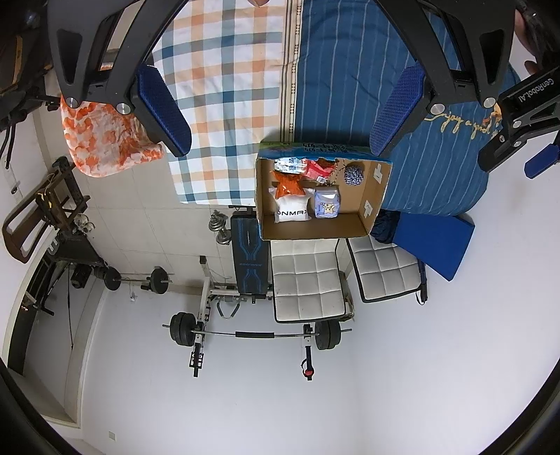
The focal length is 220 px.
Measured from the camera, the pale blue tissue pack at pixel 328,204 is 63 cm away.
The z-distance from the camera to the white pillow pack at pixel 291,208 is 60 cm.
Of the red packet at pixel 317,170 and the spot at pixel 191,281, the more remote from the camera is the spot at pixel 191,281.
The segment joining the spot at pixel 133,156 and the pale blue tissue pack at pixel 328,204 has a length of 65 cm.
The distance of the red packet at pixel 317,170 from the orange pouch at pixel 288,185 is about 9 cm.
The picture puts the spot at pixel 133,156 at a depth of 56 cm.
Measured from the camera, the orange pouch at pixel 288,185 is 55 cm away.
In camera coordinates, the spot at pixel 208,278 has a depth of 205 cm.
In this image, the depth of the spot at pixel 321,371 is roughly 165 cm.
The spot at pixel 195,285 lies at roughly 224 cm from the camera.
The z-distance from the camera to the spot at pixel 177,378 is 147 cm.
